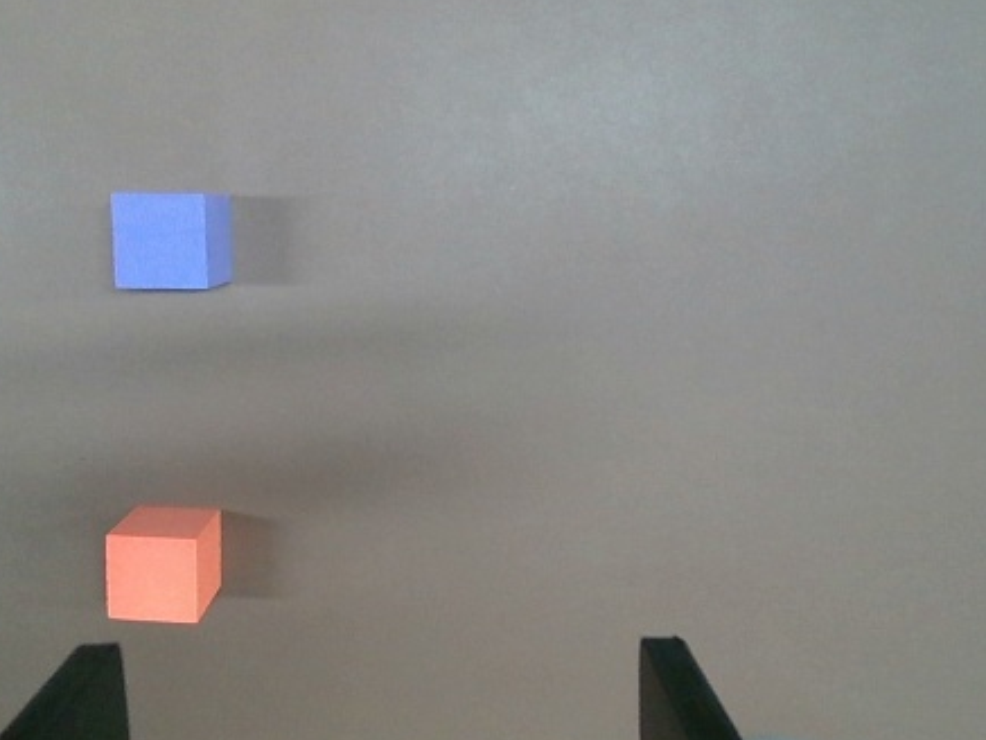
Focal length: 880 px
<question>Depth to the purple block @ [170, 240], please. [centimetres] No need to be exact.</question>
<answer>Around 55 centimetres.</answer>
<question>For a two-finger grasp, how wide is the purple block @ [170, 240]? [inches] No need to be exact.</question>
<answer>Around 3 inches.</answer>
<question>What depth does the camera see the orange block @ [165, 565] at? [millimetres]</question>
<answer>Around 584 millimetres.</answer>
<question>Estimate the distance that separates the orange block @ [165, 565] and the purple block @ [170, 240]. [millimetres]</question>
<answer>Around 217 millimetres.</answer>
